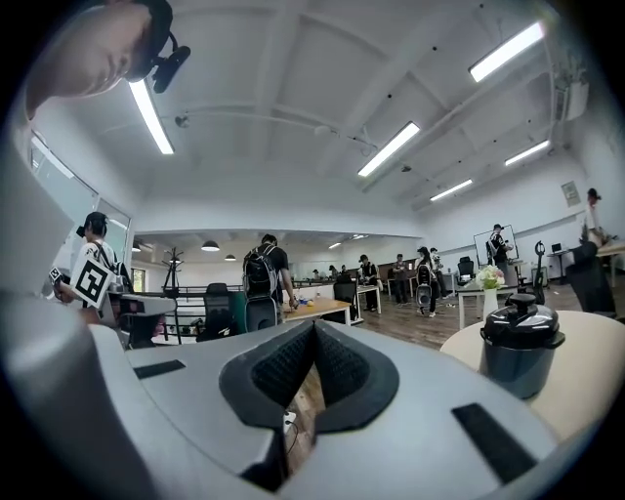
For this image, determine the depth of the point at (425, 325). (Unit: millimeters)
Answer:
2285 millimeters
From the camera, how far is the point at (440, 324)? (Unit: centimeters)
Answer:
210.7 centimeters
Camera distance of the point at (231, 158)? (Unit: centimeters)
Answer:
290.9 centimeters
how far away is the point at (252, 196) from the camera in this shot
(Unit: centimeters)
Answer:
295.5 centimeters
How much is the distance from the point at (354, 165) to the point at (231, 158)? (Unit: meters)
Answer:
3.008 meters
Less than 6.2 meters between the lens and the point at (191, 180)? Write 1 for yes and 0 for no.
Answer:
1
